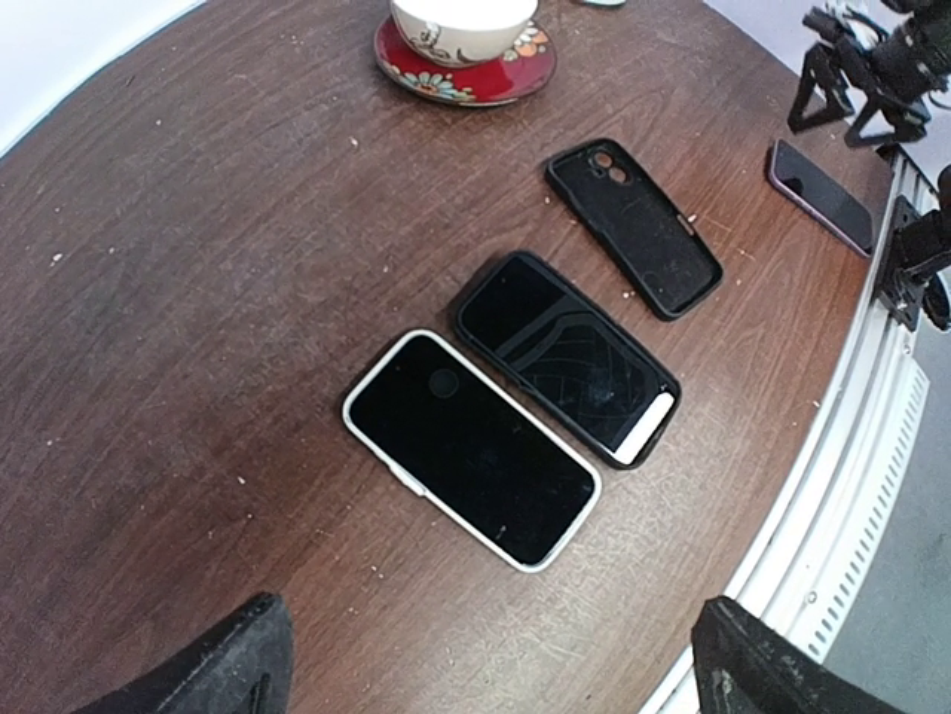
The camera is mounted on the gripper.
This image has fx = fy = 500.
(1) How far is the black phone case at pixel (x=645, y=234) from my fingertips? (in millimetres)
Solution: Around 328 millimetres to the black phone case at pixel (x=645, y=234).
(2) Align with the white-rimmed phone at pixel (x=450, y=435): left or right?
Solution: Going by the photo, left.
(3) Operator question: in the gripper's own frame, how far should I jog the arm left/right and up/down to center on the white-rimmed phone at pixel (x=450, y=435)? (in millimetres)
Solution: To line the gripper up with the white-rimmed phone at pixel (x=450, y=435) in its own frame, it should move 25 millimetres left and 64 millimetres down.
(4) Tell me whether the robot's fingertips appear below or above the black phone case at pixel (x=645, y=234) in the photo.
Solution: In the photo, the robot's fingertips are below the black phone case at pixel (x=645, y=234).
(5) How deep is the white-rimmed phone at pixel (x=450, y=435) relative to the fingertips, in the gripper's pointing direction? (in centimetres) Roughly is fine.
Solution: Roughly 18 centimetres ahead of the tips.
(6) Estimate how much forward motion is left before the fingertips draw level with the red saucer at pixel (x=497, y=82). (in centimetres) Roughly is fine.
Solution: Close to 37 centimetres.
